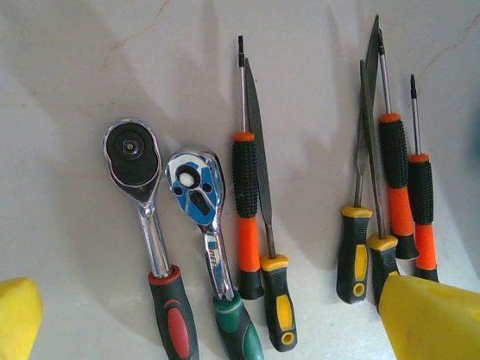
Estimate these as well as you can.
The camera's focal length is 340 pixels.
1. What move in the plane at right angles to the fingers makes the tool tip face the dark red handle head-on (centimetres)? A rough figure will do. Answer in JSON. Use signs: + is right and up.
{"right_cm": -2, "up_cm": -7}
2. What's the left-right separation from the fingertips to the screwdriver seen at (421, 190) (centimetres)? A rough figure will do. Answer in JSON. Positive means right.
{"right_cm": 14}
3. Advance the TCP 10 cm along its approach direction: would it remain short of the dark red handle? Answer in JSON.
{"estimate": false}
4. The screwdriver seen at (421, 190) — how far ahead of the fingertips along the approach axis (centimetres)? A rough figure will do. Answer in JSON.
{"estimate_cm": 12}
